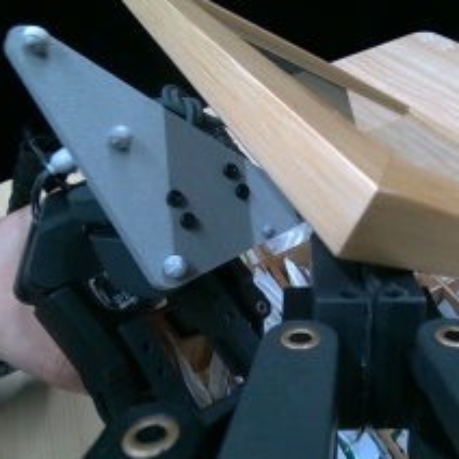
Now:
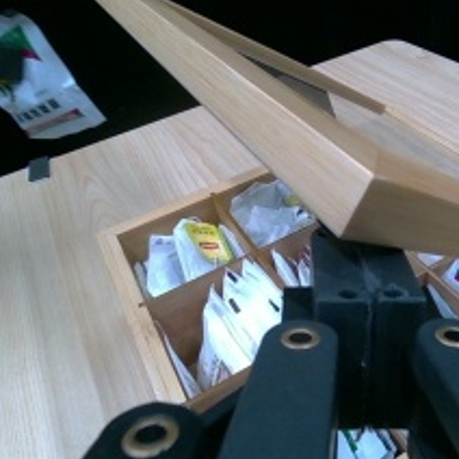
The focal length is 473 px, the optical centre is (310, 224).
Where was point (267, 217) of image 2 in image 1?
hidden
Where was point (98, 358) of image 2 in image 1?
hidden
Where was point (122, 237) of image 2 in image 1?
hidden
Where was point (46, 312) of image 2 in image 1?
hidden
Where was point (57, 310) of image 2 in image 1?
hidden
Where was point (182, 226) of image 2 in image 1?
hidden
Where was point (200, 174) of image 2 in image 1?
hidden
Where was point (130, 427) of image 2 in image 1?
on the gripper
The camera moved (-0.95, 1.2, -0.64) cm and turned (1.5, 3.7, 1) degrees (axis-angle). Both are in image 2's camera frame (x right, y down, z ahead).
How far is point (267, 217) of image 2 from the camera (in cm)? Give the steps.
Match in image 1: hidden, so can't triangulate
Estimated depth ~ 31.0 cm
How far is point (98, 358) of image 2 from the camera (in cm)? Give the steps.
Match in image 1: hidden, so can't triangulate
Estimated depth ~ 31.8 cm
